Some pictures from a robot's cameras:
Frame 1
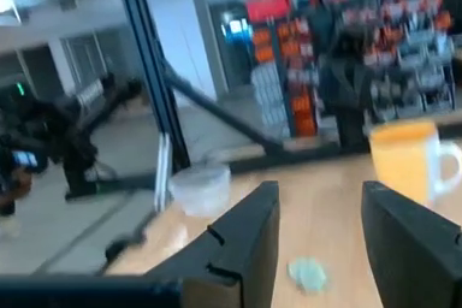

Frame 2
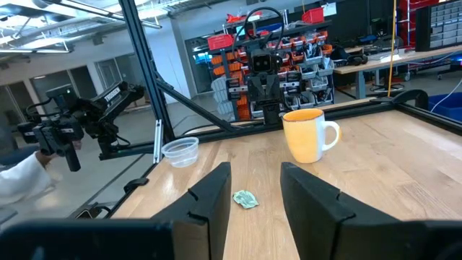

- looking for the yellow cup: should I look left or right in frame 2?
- Right.
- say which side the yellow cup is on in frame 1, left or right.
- Right.
